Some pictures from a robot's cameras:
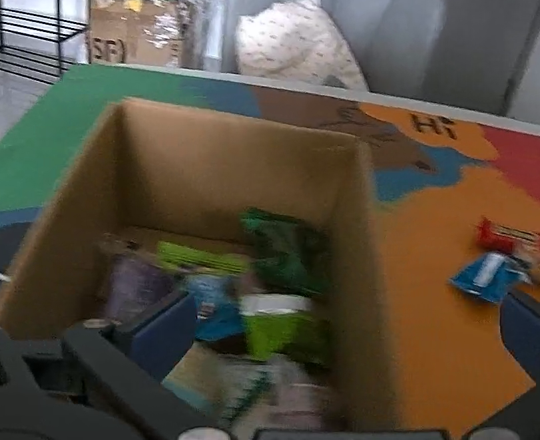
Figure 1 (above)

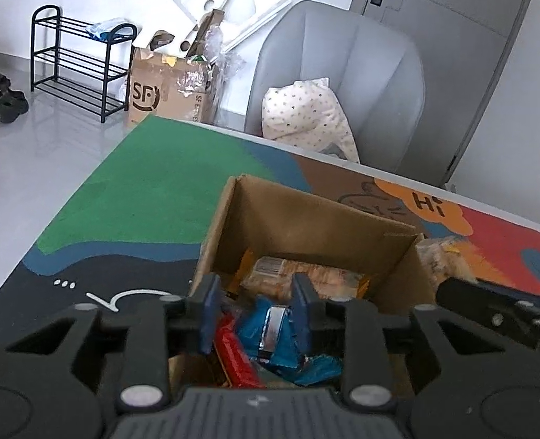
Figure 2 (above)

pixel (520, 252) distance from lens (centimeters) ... 52.8
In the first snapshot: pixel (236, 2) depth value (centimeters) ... 96.9
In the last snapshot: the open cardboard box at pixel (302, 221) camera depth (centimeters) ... 30.1
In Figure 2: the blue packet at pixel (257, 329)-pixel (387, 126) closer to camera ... blue packet at pixel (257, 329)
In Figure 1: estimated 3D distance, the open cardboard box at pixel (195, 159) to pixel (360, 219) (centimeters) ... 11.4
